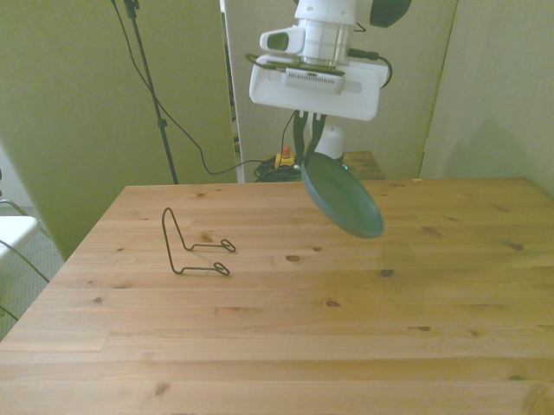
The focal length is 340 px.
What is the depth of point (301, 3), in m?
0.450
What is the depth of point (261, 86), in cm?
51.9
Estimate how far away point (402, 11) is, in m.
0.510
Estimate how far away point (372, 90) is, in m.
0.489
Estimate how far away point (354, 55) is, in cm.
48.5
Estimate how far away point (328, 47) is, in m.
0.454
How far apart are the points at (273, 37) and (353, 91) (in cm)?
13.6
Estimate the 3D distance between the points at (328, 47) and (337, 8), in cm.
4.6
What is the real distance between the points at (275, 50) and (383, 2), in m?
0.174
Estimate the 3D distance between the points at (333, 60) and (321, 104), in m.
0.062
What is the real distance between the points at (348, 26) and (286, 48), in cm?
8.7
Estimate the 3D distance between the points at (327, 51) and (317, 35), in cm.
2.5
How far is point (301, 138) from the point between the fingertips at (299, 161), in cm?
4.5
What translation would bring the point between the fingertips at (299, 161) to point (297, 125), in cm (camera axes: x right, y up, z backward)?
-0.7, 5.2, 4.0
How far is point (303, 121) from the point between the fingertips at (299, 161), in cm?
7.3
